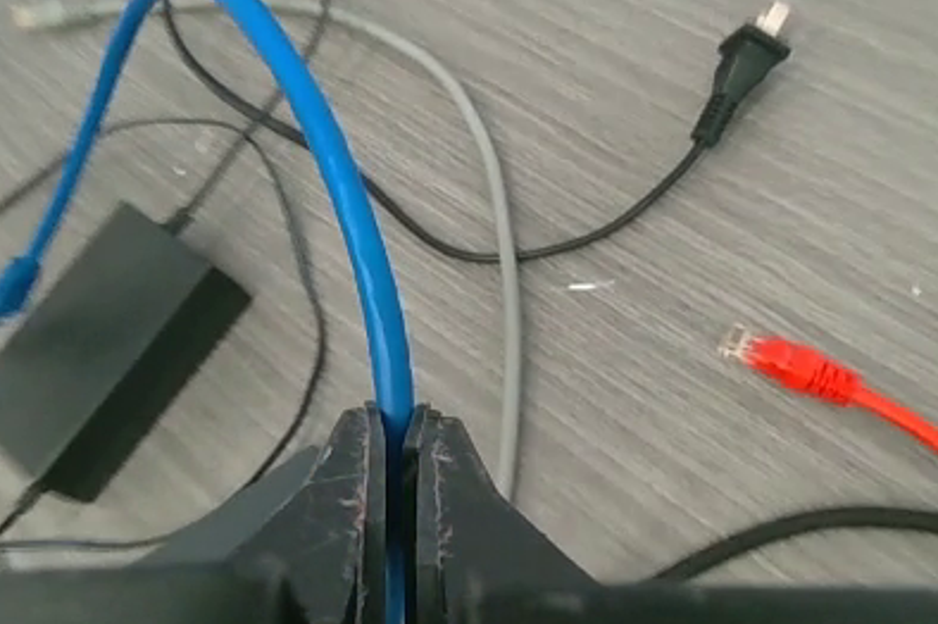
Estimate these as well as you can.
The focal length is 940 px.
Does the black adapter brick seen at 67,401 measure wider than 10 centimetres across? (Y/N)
N
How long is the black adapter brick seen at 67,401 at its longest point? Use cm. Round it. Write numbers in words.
ten centimetres
